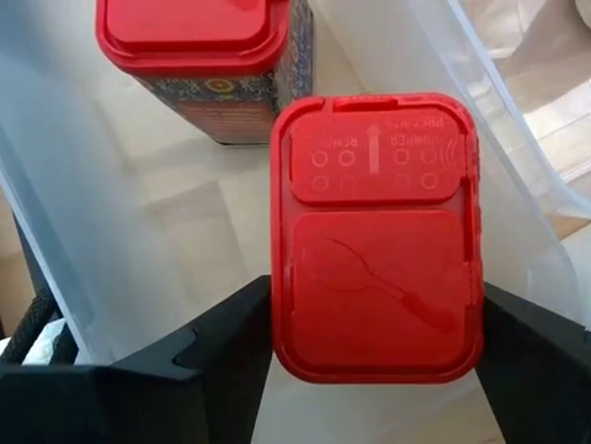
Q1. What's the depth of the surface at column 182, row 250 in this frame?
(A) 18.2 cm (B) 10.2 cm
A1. (A) 18.2 cm

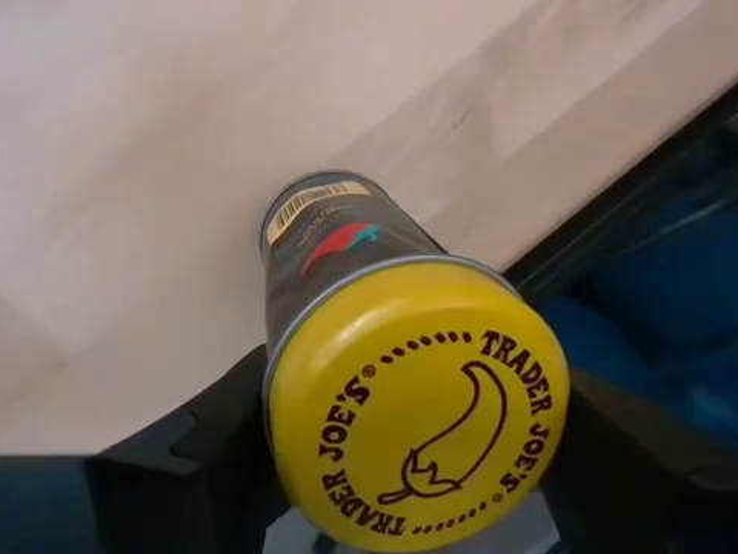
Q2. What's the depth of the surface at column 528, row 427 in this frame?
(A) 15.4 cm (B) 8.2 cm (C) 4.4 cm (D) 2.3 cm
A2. (B) 8.2 cm

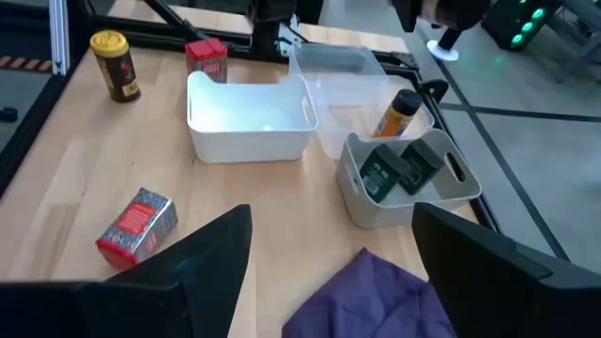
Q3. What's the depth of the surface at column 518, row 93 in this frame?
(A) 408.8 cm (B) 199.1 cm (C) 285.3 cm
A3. (C) 285.3 cm

